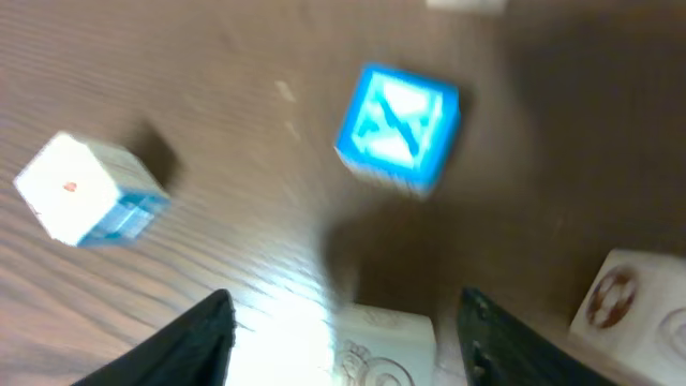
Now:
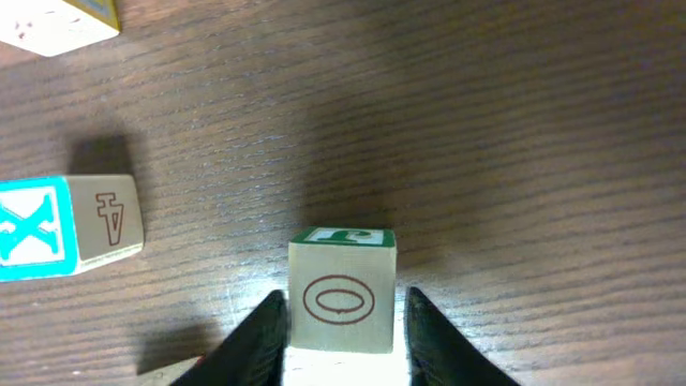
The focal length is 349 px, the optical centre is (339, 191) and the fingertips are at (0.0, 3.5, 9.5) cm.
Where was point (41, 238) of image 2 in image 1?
[406, 142]
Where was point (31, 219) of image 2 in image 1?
[405, 117]
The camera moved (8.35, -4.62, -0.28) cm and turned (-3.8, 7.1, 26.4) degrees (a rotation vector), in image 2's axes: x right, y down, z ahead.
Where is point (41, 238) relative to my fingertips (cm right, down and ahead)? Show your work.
Same point in image 1: (406, 142)
Lens distortion: small
Without the rotation = (406, 142) rotated by (3.8, -7.1, -26.4) degrees = (330, 105)
Shift in x = 330 - 41 = 289 px
Pixels from centre = 330 - 339 = -9 px
Depth = (focal length * move right - pixels from centre * move ahead) / shift = (349 * 8.35 - (-9) * (-0.28)) / 289 = (2914.15 - 2.52) / 289 = 2911.63 / 289 = 10.1 cm
Right of the camera ~ -8.8 cm
Down from the camera ~ 1.4 cm
Offset = (right, down, depth) - fingertips = (-8.8, 1.4, 10.1) - (0.0, 3.5, 9.5) = (-8.8, -2.1, 0.6) cm
Between the fingers? no
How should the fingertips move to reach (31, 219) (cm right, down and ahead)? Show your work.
Same point in image 1: (405, 117)
Lens distortion: small
Without the rotation = (405, 117) rotated by (3.8, -7.1, -26.4) degrees = (318, 82)
Shift in x = 318 - 31 = 287 px
Pixels from centre = 318 - 339 = -21 px
Depth = (focal length * move right - pixels from centre * move ahead) / shift = (349 * 8.35 - (-21) * (-0.28)) / 287 = (2914.15 - 5.88) / 287 = 2908.27 / 287 = 10.1 cm
Right of the camera = (x - centre x) * depth / focal length = (31 - 339) * 10.1 / 349 = -8.9 cm
Down from the camera = (y - centre y) * depth / focal length = (219 - 191) * 10.1 / 349 = 0.8 cm
Offset = (right, down, depth) - fingertips = (-8.9, 0.8, 10.1) - (0.0, 3.5, 9.5) = (-8.9, -2.7, 0.6) cm
Between the fingers? no
